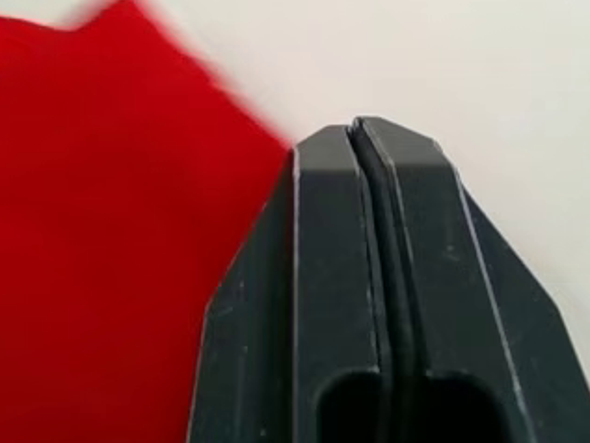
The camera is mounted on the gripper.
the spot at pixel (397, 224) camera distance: 0.067 meters
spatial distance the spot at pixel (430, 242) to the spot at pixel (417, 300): 0.007 meters
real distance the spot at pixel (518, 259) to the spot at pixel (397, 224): 0.012 meters
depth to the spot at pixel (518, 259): 0.068 meters
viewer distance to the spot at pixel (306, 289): 0.061 meters
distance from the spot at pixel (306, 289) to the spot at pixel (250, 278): 0.007 meters
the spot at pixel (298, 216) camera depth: 0.067 meters
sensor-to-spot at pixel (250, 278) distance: 0.067 meters
